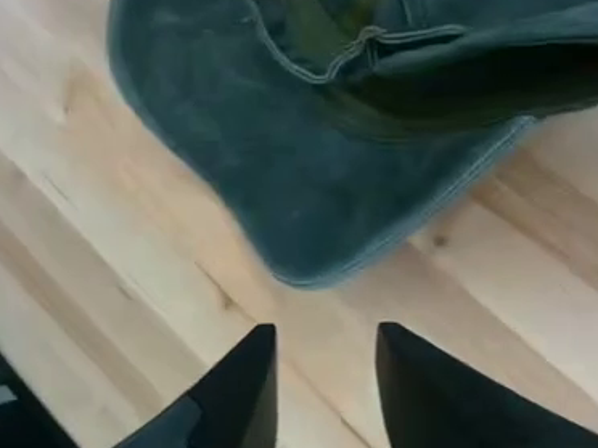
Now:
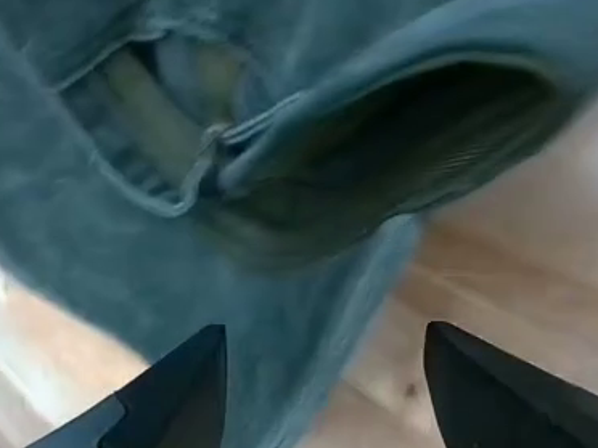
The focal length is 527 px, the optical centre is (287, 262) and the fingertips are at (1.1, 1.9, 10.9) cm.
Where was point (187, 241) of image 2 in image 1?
[301, 106]
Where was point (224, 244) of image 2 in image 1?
[336, 115]
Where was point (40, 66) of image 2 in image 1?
out of view
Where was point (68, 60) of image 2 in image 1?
out of view
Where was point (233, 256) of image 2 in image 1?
[342, 125]
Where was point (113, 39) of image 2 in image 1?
out of view
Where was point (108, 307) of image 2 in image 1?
[201, 143]
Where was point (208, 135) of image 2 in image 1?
[366, 31]
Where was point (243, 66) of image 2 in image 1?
out of view
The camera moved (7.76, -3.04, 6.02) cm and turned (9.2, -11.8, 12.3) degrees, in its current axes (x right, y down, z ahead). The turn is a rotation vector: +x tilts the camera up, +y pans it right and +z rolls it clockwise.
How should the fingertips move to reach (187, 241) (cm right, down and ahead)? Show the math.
In image 1: (301, 106)
Lens distortion: small
With the camera's turn undone = (301, 106) rotated by (-9.2, 11.8, -12.3) degrees = (384, 181)
Shift in x = 384 - 187 = 197 px
Pixels from centre = 384 - 287 = 97 px
Depth = (focal length · move right - pixels from centre · move ahead) / shift = (527 · 7.76 - 97 · 6.02) / 197 = (4089.52 - 583.94) / 197 = 3505.58 / 197 = 17.8 cm
Right of the camera = (x - centre x) · depth / focal length = (187 - 287) · 17.8 / 527 = -3.4 cm
Down from the camera = (y - centre y) · depth / focal length = (241 - 262) · 17.8 / 527 = -0.7 cm
Offset = (right, down, depth) - fingertips = (-3.4, -0.7, 17.8) - (1.1, 1.9, 10.9) = (-4.5, -2.6, 6.9) cm
Between the fingers? no
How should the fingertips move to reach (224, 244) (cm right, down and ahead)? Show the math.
In image 1: (336, 115)
Lens distortion: small
With the camera's turn undone = (336, 115) rotated by (-9.2, 11.8, -12.3) degrees = (421, 181)
Shift in x = 421 - 224 = 197 px
Pixels from centre = 421 - 287 = 134 px
Depth = (focal length · move right - pixels from centre · move ahead) / shift = (527 · 7.76 - 134 · 6.02) / 197 = (4089.52 - 806.68) / 197 = 3282.84 / 197 = 16.7 cm
Right of the camera = (x - centre x) · depth / focal length = (224 - 287) · 16.7 / 527 = -2.0 cm
Down from the camera = (y - centre y) · depth / focal length = (244 - 262) · 16.7 / 527 = -0.6 cm
Offset = (right, down, depth) - fingertips = (-2.0, -0.6, 16.7) - (1.1, 1.9, 10.9) = (-3.1, -2.5, 5.8) cm
Between the fingers? no
